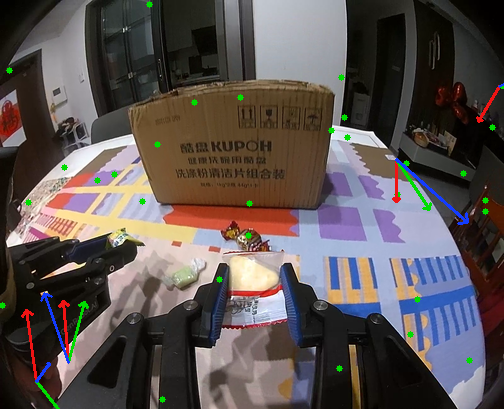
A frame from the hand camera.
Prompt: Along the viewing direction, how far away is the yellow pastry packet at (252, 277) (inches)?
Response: 4.5 in.

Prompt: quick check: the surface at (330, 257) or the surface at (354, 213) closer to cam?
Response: The surface at (330, 257).

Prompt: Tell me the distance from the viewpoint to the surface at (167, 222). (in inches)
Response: 9.8 in.

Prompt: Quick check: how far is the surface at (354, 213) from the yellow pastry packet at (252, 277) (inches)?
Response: 7.8 in.

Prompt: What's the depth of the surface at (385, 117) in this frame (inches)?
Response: 83.8 in.

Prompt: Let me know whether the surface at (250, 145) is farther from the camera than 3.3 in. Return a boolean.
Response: True

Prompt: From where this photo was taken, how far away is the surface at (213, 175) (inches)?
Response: 8.9 in.

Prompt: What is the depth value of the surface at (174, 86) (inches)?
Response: 106.9 in.

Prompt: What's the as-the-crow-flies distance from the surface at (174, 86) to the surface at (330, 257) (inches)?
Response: 149.7 in.

